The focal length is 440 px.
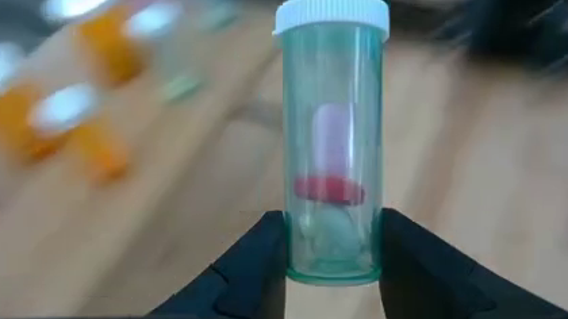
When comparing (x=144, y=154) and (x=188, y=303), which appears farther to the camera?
(x=144, y=154)

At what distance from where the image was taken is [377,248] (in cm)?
9.7

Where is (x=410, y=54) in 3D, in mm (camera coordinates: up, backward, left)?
(125, -518, -150)

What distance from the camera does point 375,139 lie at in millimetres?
101

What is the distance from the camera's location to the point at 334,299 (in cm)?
36.2

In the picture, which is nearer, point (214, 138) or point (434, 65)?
point (214, 138)

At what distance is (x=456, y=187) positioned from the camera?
16.00 inches

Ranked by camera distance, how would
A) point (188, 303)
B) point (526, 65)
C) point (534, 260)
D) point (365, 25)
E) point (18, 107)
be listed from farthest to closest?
point (526, 65) → point (534, 260) → point (18, 107) → point (365, 25) → point (188, 303)

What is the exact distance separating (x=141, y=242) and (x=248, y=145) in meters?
0.087

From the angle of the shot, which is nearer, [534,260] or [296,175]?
[296,175]

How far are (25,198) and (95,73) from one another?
11.3 cm

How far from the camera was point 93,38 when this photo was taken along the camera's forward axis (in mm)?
301

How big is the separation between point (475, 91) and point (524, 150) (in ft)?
0.286

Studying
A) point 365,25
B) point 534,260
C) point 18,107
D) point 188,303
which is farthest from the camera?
point 534,260

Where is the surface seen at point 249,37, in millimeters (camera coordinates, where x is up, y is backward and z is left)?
(96, -345, 27)

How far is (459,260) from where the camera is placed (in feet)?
0.253

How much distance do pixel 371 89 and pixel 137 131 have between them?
0.235m

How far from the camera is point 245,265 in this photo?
0.076 metres

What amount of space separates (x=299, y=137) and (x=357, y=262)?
0.031 meters

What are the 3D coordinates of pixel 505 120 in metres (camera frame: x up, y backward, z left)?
(0.039, -0.443, -0.226)

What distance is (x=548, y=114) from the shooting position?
0.440 metres

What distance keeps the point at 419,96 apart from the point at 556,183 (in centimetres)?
15.8

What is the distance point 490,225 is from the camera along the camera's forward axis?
380 mm
